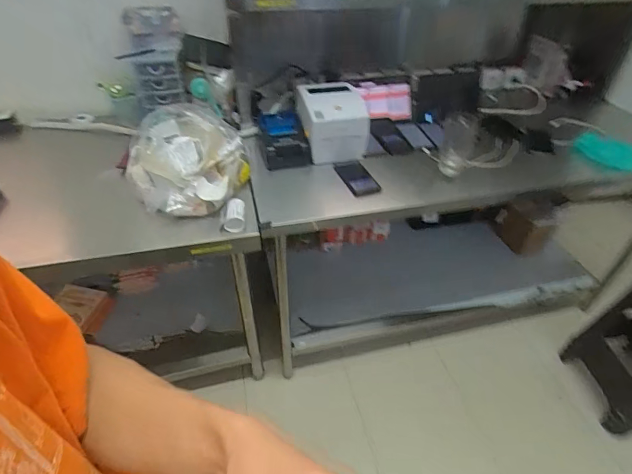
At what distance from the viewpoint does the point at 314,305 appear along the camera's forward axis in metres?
1.512

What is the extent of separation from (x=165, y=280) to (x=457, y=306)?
1166 mm

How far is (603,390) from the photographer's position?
1465mm

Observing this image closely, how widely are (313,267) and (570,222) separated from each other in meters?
1.153

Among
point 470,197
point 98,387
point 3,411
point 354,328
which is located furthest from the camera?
point 354,328

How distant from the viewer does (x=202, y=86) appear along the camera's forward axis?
3.964 feet

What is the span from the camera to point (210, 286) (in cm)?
153.0

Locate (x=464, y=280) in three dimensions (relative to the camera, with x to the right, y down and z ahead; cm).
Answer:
(75.1, 22.1, 191.6)

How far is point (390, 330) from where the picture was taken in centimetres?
149.5

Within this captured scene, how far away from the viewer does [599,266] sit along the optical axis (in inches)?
64.06

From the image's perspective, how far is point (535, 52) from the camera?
159.4cm

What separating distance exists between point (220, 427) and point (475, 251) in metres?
1.831

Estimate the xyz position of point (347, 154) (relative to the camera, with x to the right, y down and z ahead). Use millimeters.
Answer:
(95, -249, 1157)

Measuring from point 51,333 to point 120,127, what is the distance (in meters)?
1.220

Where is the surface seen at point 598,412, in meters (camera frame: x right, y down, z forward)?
(1.076, 0.668, 1.441)

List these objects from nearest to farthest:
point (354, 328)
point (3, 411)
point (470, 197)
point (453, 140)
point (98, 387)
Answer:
point (3, 411)
point (98, 387)
point (470, 197)
point (453, 140)
point (354, 328)

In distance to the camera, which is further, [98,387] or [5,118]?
[5,118]

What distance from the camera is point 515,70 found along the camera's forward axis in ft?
5.489

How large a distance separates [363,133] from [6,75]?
47.97 inches

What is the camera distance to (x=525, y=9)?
147.4 cm

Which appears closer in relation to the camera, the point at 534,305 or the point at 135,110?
the point at 135,110

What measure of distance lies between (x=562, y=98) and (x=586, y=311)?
0.953 m
